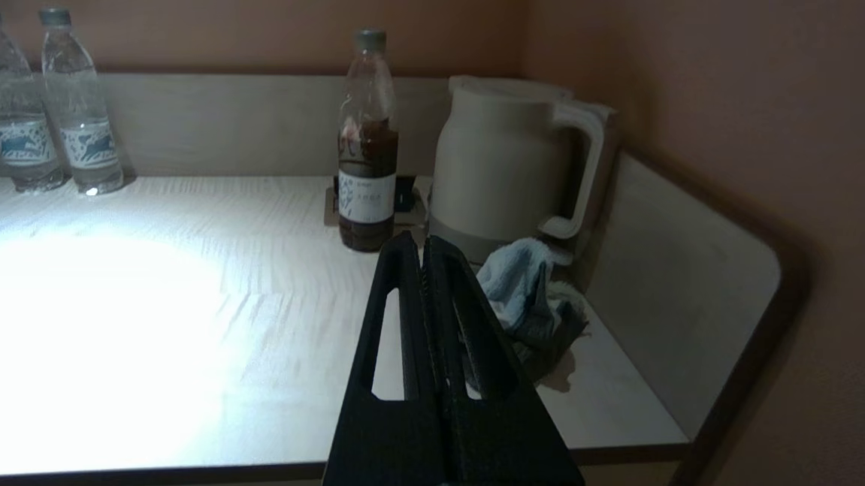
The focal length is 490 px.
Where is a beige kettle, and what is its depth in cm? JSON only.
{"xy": [502, 160], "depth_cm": 45.5}
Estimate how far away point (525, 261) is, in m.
0.385
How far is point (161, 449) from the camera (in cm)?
32.3
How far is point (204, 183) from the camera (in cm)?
72.2
